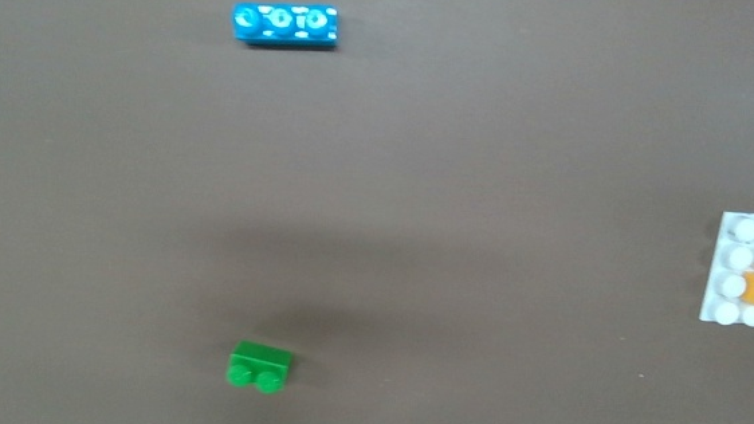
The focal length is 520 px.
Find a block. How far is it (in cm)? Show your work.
Pixel: (260, 24)
Opposite edges: (232, 24), (337, 24)
Apparent size = 337 − 232 = 105 px
True size ≈ 9.6 cm
Depth = focal length × true size ÷ apparent size = 520 × 9.6 ÷ 105 = 47.5 cm
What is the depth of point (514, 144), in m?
0.547
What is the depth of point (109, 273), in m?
0.587
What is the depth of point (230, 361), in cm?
61.4
